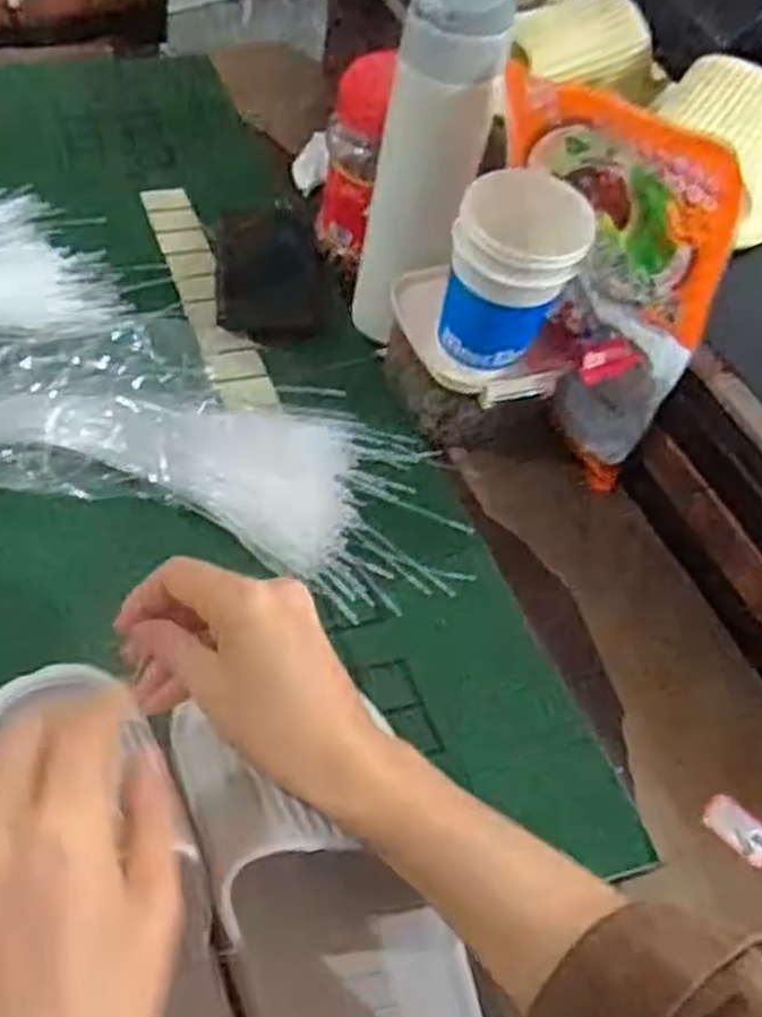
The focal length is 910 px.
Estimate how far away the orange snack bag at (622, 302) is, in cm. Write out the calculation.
Endpoints: (523, 64), (604, 491)
True size ≈ 26.2 cm
Size in the image = √((604 − 523)² + (491 − 64)²) = 435 px
Depth = focal length × true size / size in the image = 910 × 26.2 / 435 = 54.8 cm
